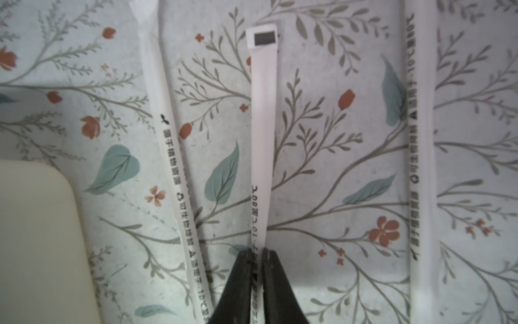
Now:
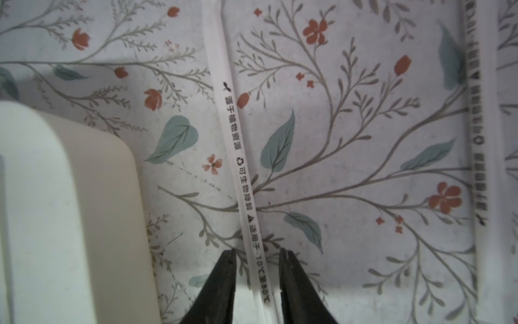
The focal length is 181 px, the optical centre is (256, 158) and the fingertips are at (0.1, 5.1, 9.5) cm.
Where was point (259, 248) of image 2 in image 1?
[201, 282]
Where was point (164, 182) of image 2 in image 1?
[105, 213]
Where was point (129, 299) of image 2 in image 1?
out of view
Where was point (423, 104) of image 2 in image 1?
[365, 140]
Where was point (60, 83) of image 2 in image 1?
out of view
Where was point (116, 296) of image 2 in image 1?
out of view
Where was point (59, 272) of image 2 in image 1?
out of view
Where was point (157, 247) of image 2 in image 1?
[101, 279]
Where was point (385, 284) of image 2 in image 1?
[326, 313]
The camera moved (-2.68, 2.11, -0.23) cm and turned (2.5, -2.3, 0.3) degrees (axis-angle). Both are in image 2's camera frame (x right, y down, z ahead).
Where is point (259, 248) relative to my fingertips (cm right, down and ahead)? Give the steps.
In image 1: (201, 282)
Lens distortion: small
With the camera's turn undone = (201, 282) rotated by (-2.5, 2.3, -0.3) degrees = (208, 293)
Parallax in x = 208 − 259 = -51 px
Pixels from centre = 208 − 256 = -48 px
Depth = (focal length × move right − pixels from centre × move ahead) ÷ parallax = (181 × (-2.68) − (-48) × (-0.23)) ÷ (-51) = (-485.08 − 11.04) ÷ (-51) = -496.12 ÷ (-51) = 9.7 cm
Right of the camera ≈ 0.2 cm
Down from the camera ≈ 4.5 cm
From the fingertips = (right, down, depth) − fingertips = (0.2, 4.5, 9.7) − (0.1, 5.1, 9.5) = (0.1, -0.6, 0.2) cm
Would closing now pinch that exact spot? yes
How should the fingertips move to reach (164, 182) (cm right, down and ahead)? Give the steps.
In image 1: (105, 213)
Lens distortion: small
With the camera's turn undone = (105, 213) rotated by (-2.5, 2.3, -0.3) degrees = (115, 221)
Parallax in x = 115 − 164 = -49 px
Pixels from centre = 115 − 256 = -141 px
Depth = (focal length × move right − pixels from centre × move ahead) ÷ parallax = (181 × (-2.68) − (-141) × (-0.23)) ÷ (-49) = (-485.08 − 32.43) ÷ (-49) = -517.51 ÷ (-49) = 10.6 cm
Right of the camera = (x − centre x) × depth ÷ focal length = (164 − 256) × 10.6 ÷ 181 = -5.4 cm
Down from the camera = (y − centre y) × depth ÷ focal length = (182 − 158) × 10.6 ÷ 181 = 1.4 cm
From the fingertips = (right, down, depth) − fingertips = (-5.4, 1.4, 10.6) − (0.1, 5.1, 9.5) = (-5.5, -3.7, 1.1) cm
Would closing now pinch that exact spot? no
